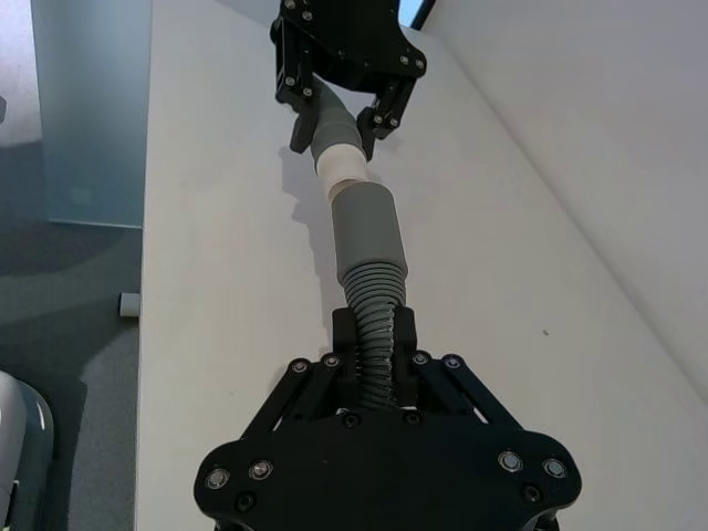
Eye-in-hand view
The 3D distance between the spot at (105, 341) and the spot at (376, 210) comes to 38.3 inches.
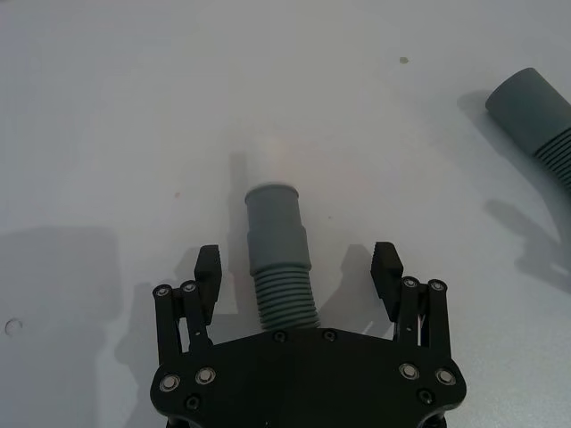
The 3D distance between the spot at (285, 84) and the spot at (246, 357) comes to 6.5 inches.
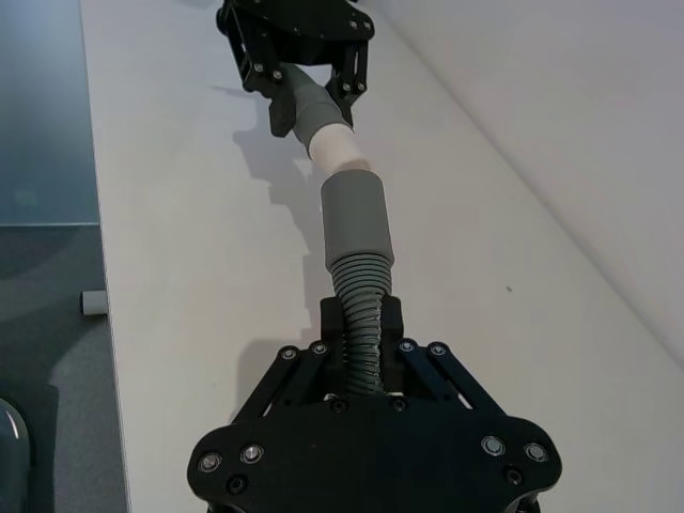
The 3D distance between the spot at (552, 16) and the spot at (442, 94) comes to 6.8 inches.
